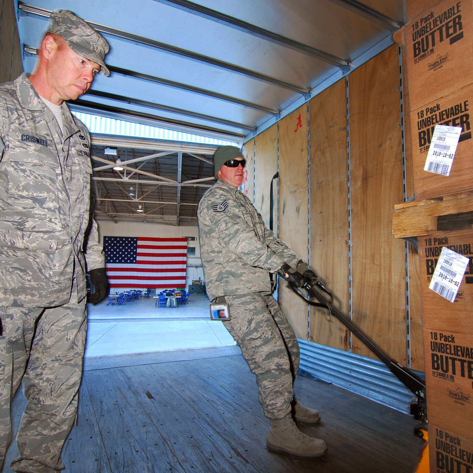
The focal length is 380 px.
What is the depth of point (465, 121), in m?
1.088
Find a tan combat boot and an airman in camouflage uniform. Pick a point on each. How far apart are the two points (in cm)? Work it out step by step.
Tan combat boot: pixel (293, 439), depth ~ 171.1 cm
Airman in camouflage uniform: pixel (252, 297), depth ~ 196.0 cm
Gap in the image plane ~ 63.0 cm
Depth gap = 196.0 - 171.1 = 24.9 cm
Straight-line distance = sqrt(gap in the image plane**2 + depth gap**2) = sqrt(63.0**2 + 24.9**2) = 67.7 cm
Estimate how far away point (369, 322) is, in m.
2.542
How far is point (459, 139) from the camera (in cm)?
109.9
